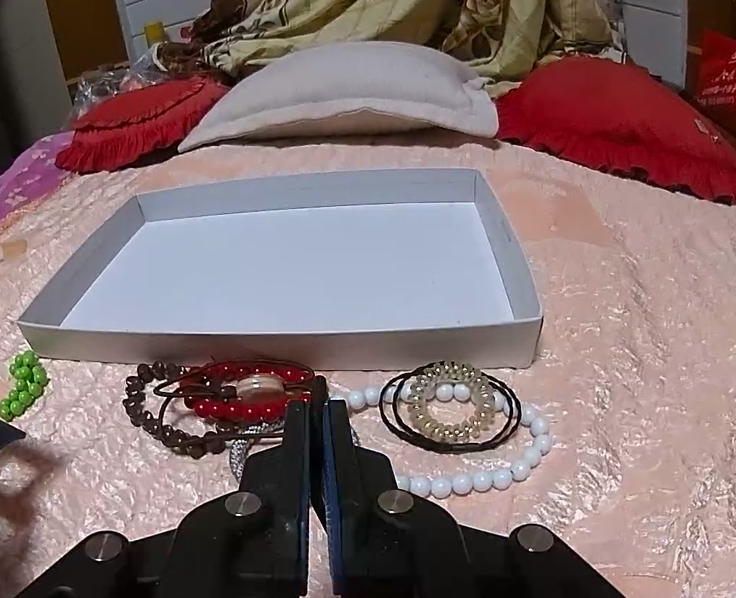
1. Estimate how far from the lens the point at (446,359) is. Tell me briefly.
0.232 m, roughly.
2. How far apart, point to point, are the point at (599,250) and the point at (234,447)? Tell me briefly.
Just about 0.293 m.
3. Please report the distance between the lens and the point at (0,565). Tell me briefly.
That's 0.133 m.
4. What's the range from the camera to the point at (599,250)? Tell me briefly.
0.316 m.
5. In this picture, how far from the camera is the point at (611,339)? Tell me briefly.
Its depth is about 0.244 m.
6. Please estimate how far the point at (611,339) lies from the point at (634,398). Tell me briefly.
About 0.046 m, straight-line.
